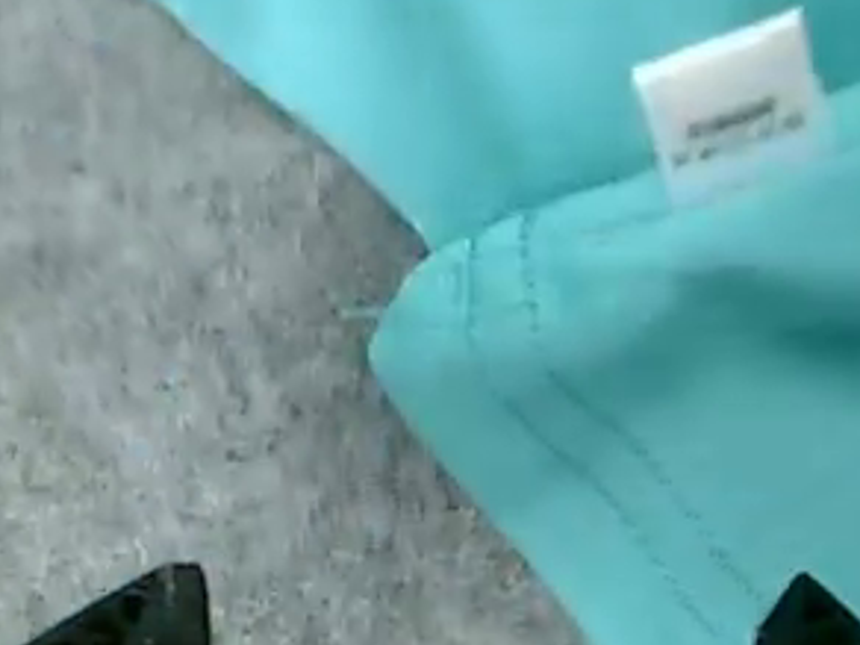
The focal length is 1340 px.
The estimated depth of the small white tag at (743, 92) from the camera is 14 cm.
